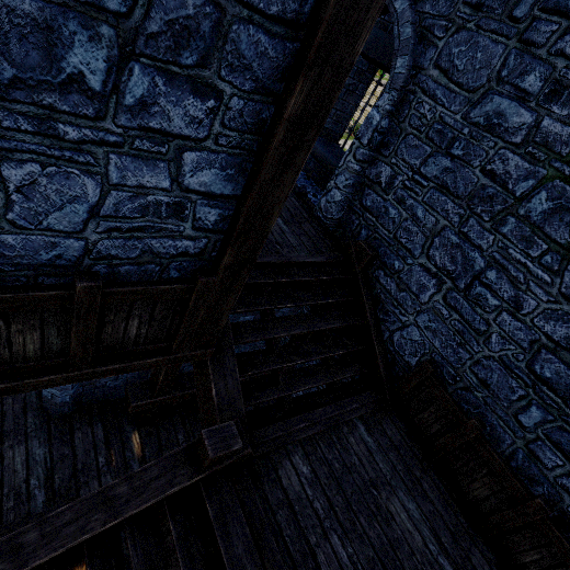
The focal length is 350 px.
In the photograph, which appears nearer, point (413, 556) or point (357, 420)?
point (413, 556)

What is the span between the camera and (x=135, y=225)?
240 centimetres

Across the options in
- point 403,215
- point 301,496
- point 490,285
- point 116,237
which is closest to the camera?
point 116,237

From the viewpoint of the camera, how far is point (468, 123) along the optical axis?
4872 millimetres

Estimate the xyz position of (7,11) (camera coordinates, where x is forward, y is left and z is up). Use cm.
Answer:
(136, 115, 113)

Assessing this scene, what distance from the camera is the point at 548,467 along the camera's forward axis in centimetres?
440

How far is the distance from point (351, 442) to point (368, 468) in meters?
0.38

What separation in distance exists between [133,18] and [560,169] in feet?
15.1

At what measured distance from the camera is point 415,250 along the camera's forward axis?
5.58 m

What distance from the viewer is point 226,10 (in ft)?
5.72

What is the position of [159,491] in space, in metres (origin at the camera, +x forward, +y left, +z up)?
(3.53, 1.29, -2.10)

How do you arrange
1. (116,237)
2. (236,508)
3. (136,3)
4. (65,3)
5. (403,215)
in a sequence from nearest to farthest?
1. (65,3)
2. (136,3)
3. (116,237)
4. (236,508)
5. (403,215)

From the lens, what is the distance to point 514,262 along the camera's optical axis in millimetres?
4548

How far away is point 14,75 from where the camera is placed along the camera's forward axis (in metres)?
1.52

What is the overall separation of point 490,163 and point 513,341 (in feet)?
7.53

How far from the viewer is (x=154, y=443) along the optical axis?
6.62 metres

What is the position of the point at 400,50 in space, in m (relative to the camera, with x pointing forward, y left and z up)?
(5.48, -1.77, 3.62)

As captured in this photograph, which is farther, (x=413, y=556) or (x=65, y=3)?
(x=413, y=556)

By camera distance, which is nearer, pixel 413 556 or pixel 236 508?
pixel 236 508

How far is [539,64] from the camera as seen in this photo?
13.9 ft

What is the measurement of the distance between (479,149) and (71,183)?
488 centimetres

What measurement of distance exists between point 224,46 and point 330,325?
438cm

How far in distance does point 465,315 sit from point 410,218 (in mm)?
1658
